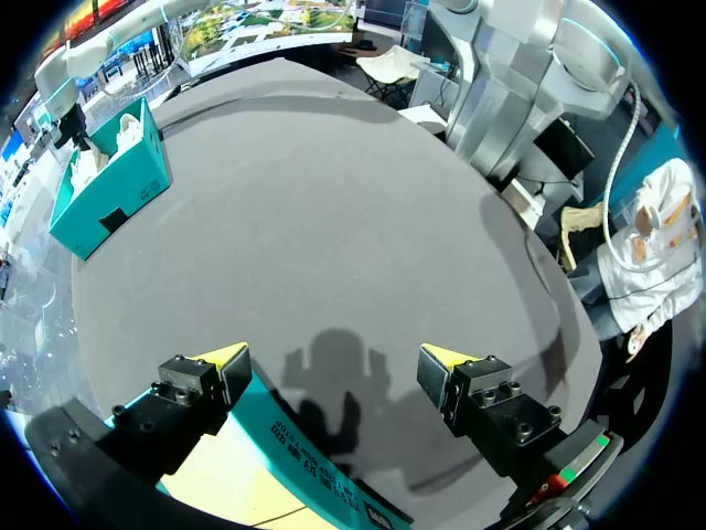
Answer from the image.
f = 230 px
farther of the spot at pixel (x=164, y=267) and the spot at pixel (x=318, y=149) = spot at pixel (x=318, y=149)
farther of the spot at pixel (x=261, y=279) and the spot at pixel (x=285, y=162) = spot at pixel (x=285, y=162)
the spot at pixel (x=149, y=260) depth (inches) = 12
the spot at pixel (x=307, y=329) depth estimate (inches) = 12
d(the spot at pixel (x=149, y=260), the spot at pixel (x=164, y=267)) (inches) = 2
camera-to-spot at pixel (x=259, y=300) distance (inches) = 12
